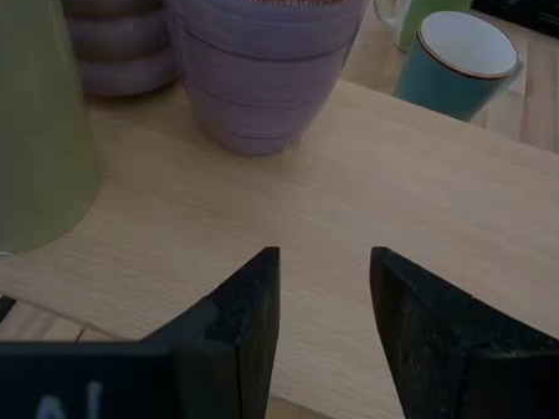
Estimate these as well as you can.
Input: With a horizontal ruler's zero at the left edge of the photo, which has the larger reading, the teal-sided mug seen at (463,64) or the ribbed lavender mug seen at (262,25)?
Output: the teal-sided mug
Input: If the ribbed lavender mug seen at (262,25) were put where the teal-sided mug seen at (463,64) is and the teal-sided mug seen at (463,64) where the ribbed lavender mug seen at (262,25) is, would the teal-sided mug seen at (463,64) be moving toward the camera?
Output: yes
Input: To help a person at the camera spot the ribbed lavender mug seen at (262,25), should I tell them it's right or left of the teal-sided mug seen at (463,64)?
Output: left
